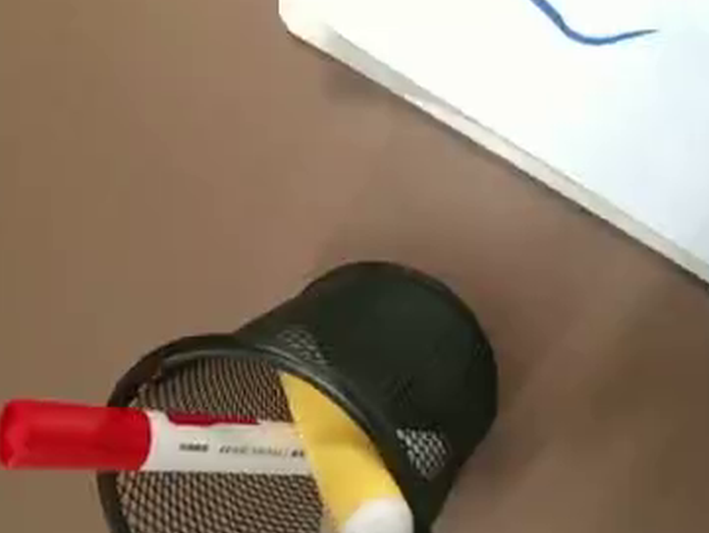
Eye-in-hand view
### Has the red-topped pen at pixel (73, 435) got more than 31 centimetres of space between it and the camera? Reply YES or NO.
NO

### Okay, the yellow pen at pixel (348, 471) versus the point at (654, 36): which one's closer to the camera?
yellow pen at pixel (348, 471)

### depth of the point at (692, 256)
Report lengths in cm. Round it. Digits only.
22

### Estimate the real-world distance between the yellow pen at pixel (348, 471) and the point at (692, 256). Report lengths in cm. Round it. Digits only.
12

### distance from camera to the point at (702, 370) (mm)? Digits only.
224

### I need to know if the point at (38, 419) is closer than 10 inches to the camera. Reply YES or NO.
YES

